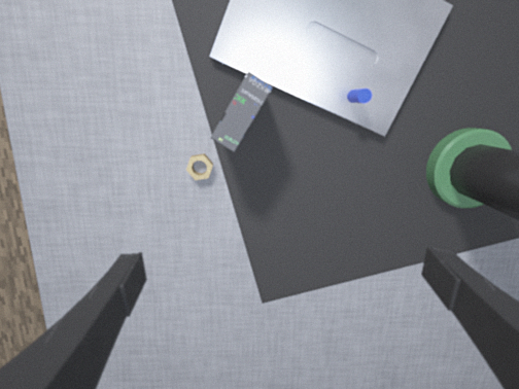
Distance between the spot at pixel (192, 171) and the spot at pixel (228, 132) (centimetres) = 11 centimeters
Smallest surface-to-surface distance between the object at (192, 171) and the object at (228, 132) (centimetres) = 3 centimeters
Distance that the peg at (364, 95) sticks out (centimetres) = 3 centimeters
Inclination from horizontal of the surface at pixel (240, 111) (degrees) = 0 deg
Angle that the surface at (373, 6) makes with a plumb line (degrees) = 90 deg
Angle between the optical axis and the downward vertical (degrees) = 16 deg
